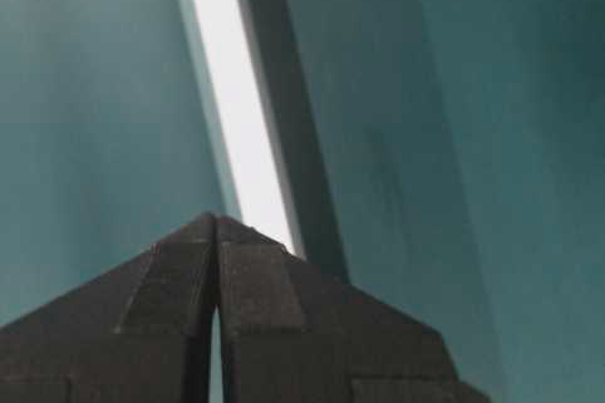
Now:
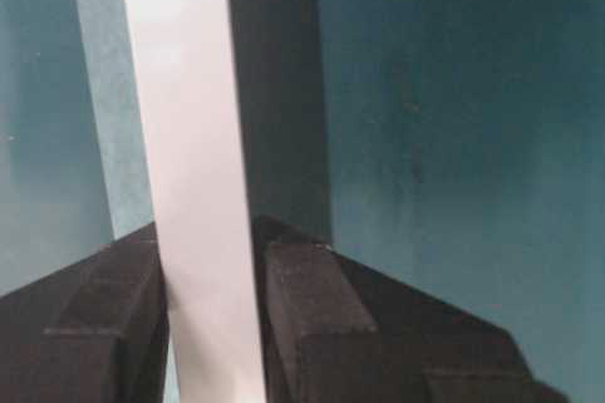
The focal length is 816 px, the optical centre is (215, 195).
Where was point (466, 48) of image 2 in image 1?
[409, 106]
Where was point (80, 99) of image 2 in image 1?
[209, 157]
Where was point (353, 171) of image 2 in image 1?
[360, 181]
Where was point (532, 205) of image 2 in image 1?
[466, 189]
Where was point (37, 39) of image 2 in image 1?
[186, 129]
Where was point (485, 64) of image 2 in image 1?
[421, 113]
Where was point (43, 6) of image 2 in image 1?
[188, 112]
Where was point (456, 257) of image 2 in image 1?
[428, 226]
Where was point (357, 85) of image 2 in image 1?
[354, 133]
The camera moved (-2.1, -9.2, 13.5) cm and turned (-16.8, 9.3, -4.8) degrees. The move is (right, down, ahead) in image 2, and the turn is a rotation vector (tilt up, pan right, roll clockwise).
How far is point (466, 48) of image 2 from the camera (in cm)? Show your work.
Same point in image 1: (409, 106)
Lens distortion: small
Without the rotation = (409, 106) rotated by (16.8, -9.3, 4.8) degrees = (299, -134)
Shift in y = -134 - 48 = -182 px
Pixels from centre = -134 - 195 = -329 px
Depth = (focal length * move down - pixels from centre * move ahead) / shift = (816 * (-9.2) - (-329) * 13.5) / (-182) = (-7507.2 - (-4441.5)) / (-182) = -3065.7 / (-182) = 16.8 cm
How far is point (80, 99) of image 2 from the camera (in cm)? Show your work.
Same point in image 1: (209, 157)
Lens distortion: small
Without the rotation = (209, 157) rotated by (16.8, -9.3, 4.8) degrees = (84, -102)
Shift in y = -102 - 99 = -201 px
Pixels from centre = -102 - 195 = -297 px
Depth = (focal length * move down - pixels from centre * move ahead) / shift = (816 * (-9.2) - (-297) * 13.5) / (-201) = (-7507.2 - (-4009.5)) / (-201) = -3497.7 / (-201) = 17.4 cm
